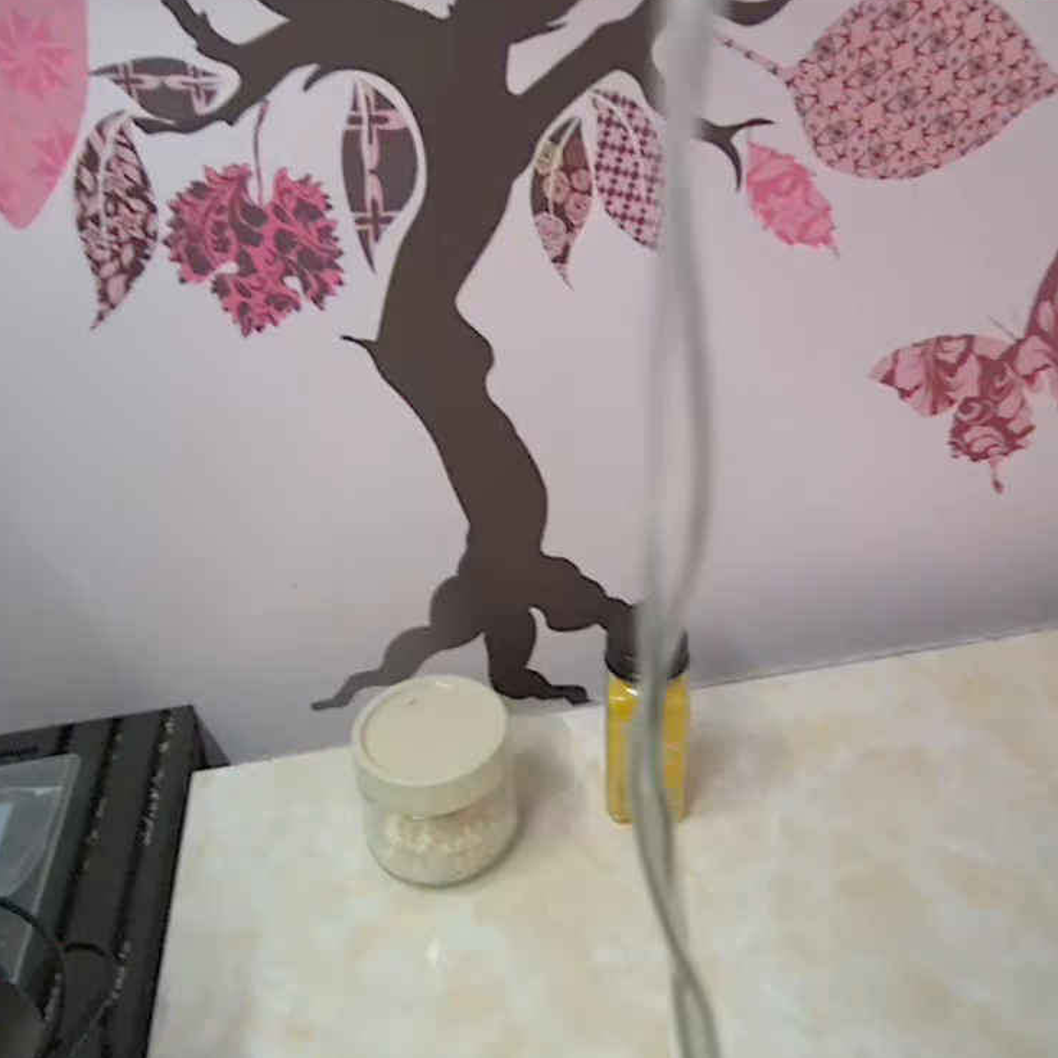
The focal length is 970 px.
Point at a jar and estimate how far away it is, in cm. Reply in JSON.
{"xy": [433, 761], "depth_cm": 49.4}
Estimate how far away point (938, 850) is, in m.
0.525
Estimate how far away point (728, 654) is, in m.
0.707
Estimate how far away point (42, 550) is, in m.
0.566
